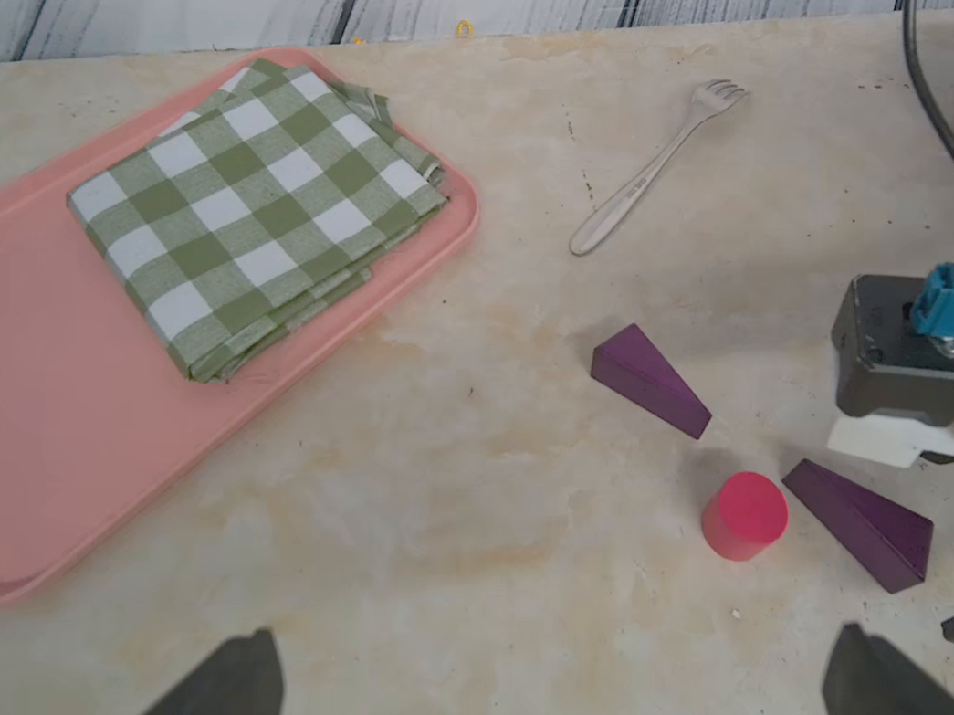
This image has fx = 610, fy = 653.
Taking leftward in the camera view as positive, is the sideways position of the pink cylinder near column 749, row 509 minus that of the gripper positive or negative?
Answer: Negative.
If the next step is grabbing the pink cylinder near column 749, row 509, which way, right or left in the camera image, should the gripper head?
Answer: Right.
